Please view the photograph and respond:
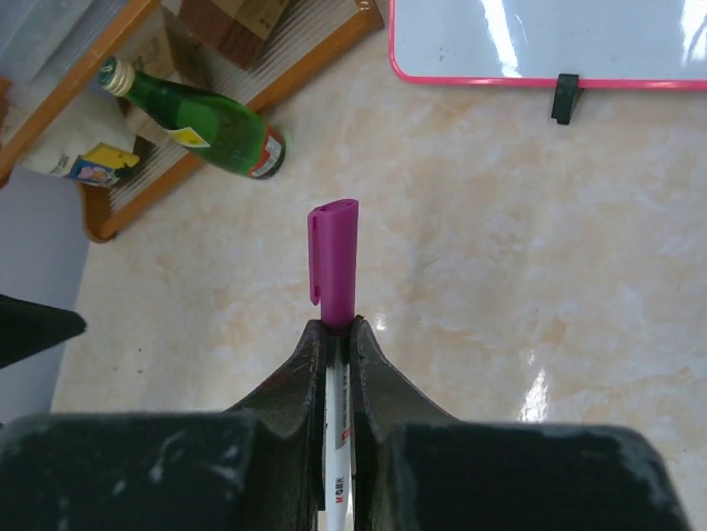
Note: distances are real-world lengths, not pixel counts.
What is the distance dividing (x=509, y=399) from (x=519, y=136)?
0.676ft

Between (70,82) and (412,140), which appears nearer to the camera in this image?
(412,140)

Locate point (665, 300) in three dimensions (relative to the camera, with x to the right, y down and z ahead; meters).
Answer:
(0.203, 0.023, 0.280)

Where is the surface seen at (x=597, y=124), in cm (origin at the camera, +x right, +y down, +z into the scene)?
(18.1, -10.4, 32.0)

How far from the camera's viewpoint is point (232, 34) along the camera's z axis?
475mm

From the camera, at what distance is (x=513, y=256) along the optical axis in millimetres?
336

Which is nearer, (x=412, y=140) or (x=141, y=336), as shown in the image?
(x=412, y=140)

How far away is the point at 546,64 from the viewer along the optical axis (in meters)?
0.313

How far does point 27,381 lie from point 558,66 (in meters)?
0.821

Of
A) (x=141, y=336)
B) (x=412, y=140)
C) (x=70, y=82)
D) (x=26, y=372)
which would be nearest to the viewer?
(x=412, y=140)

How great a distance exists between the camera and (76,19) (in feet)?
1.512

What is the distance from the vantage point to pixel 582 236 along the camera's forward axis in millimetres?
312

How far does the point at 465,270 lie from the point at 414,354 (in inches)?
3.22

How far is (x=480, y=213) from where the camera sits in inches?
14.00

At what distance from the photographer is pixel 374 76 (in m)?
0.438

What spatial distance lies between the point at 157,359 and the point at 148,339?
0.110 feet

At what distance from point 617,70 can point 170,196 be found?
0.520 metres

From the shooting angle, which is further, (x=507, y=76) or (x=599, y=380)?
(x=507, y=76)

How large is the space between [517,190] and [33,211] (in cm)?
68.3

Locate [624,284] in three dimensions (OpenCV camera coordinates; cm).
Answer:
(18.5, 1.3, 29.3)

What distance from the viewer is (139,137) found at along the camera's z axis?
0.594 meters

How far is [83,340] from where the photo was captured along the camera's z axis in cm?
64.0

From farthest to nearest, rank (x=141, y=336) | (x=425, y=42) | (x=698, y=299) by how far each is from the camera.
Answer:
(x=141, y=336) > (x=425, y=42) > (x=698, y=299)
